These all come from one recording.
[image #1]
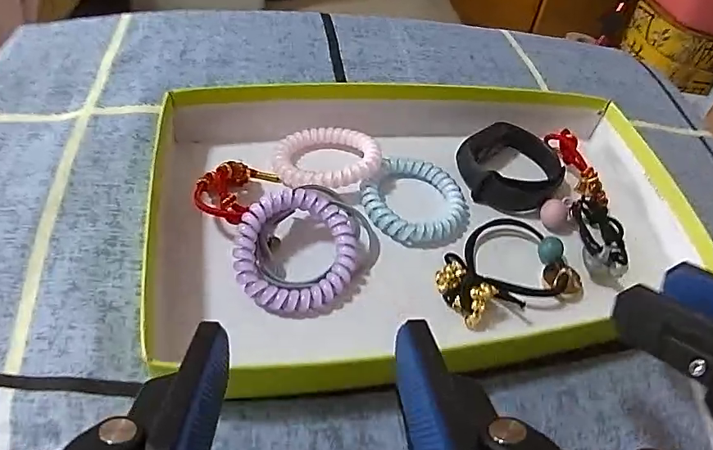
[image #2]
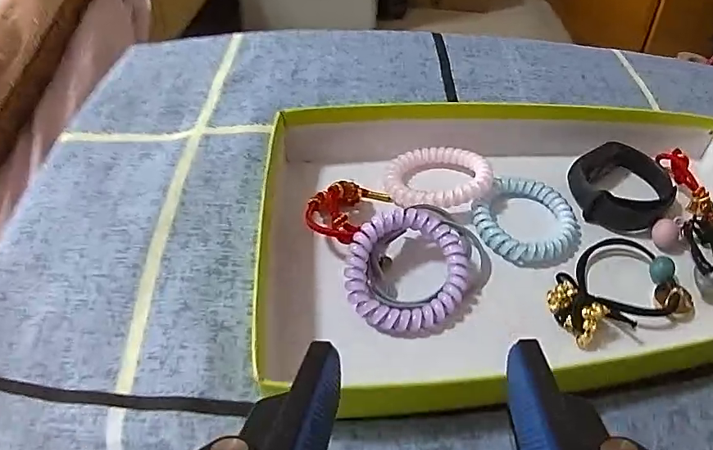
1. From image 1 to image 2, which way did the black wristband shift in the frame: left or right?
Right
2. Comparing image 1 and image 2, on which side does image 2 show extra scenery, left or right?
Left
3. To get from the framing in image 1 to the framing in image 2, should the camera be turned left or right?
Left
